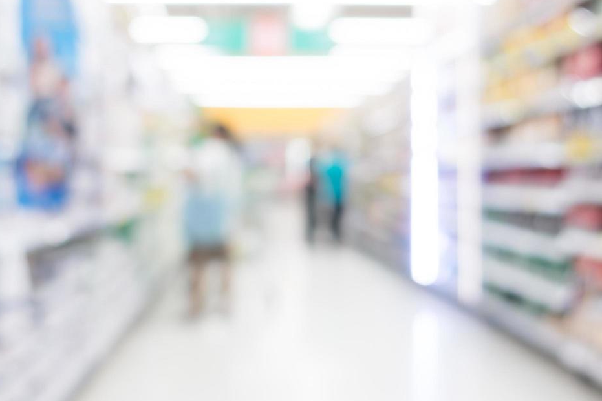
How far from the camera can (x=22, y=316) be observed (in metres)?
2.59

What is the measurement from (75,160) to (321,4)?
23.4 feet

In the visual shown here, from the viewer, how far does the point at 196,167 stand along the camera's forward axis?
518cm

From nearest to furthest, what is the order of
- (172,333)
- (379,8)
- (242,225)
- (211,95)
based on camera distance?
1. (172,333)
2. (242,225)
3. (379,8)
4. (211,95)

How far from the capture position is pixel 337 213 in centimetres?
1121

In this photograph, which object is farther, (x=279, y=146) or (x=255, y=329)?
(x=279, y=146)

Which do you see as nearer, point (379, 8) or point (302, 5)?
point (302, 5)

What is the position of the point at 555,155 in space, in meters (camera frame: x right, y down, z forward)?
(1.61, -0.29, 4.04)

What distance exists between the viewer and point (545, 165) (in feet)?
14.3

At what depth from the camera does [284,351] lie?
4.31 meters

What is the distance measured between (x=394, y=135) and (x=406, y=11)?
6195 millimetres

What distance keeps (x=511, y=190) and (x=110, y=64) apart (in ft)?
10.1

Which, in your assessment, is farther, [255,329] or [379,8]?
[379,8]

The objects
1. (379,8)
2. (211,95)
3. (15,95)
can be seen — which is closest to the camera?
(15,95)

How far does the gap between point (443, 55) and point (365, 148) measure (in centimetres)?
497

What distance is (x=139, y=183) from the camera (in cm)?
563

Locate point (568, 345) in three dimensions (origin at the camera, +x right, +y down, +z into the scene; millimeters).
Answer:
(1544, 835, 3743)

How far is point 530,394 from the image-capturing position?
11.5ft

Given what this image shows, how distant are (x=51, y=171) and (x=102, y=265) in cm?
128

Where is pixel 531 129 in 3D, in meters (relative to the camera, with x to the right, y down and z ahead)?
(1.61, -0.50, 4.44)

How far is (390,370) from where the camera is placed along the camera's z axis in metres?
3.90

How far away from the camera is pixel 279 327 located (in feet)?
16.5

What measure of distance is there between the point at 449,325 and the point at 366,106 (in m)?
6.55
